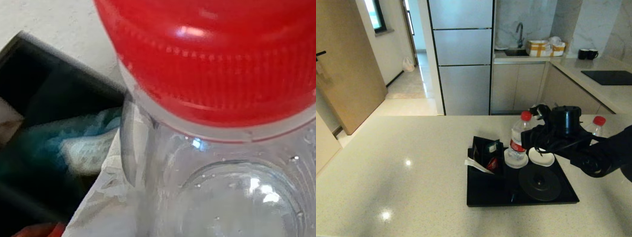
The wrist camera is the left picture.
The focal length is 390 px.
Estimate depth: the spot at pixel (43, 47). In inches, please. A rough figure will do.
10 in, roughly.
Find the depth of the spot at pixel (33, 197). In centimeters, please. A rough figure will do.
About 22 cm.
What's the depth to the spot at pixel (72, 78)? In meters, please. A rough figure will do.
0.24 m.
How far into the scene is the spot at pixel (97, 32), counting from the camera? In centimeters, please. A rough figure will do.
38 cm, roughly.
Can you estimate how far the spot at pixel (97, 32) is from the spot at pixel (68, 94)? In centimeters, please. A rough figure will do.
I get 16 cm.
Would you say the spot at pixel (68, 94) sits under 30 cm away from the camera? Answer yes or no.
Yes
